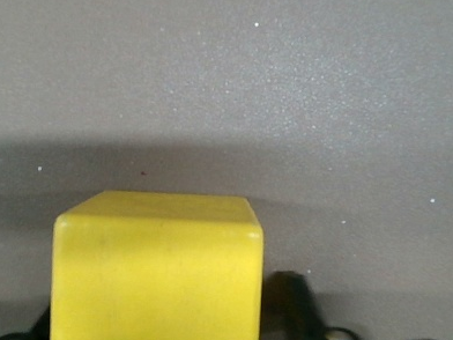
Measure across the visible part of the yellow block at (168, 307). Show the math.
Actual span ≈ 4.9 cm
Edge pixels: (51, 302), (259, 311)
Span in the image = √((259 - 51)² + (311 - 302)²) = 208 px
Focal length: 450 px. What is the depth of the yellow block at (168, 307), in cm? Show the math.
Distance from the camera = focal length × actual span / span in the image = 450 × 4.9 / 208 = 10.6 cm
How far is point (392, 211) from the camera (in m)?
0.149
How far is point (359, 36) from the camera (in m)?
0.149
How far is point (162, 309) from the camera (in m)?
0.104
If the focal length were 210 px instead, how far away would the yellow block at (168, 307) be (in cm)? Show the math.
Distance from the camera = focal length × actual span / span in the image = 210 × 4.9 / 208 = 4.9 cm
